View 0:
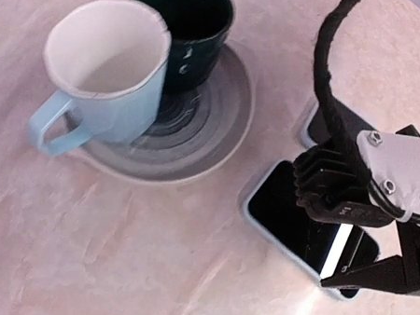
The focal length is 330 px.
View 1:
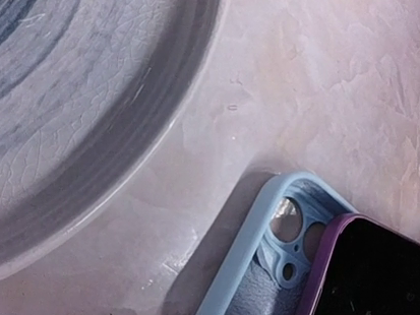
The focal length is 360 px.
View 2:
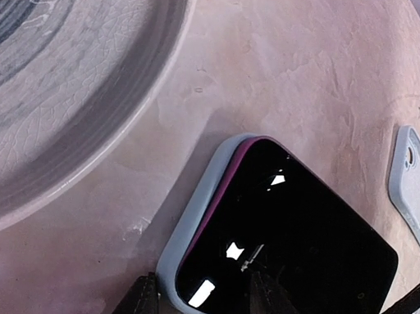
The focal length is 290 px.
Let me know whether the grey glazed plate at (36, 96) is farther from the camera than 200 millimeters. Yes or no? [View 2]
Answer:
no
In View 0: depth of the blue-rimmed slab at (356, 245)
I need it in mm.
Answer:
305
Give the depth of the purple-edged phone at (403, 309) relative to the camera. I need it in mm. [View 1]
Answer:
119
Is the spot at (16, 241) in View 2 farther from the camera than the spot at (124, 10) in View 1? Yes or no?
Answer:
no
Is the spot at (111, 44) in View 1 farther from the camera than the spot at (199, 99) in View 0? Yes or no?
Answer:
no
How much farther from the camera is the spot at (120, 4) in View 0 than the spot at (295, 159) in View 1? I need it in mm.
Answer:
80
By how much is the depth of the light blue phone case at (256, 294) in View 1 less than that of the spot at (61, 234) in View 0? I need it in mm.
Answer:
157
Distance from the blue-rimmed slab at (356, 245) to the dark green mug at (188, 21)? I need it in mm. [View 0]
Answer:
283
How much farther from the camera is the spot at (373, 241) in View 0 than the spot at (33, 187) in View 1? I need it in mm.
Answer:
227
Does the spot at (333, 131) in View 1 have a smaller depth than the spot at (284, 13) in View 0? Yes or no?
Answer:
yes
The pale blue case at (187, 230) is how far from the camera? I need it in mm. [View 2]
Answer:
95
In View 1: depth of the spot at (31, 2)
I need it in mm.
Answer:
87
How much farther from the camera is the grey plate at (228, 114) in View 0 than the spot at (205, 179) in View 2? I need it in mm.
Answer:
218
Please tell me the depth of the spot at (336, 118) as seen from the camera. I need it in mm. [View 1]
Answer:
144
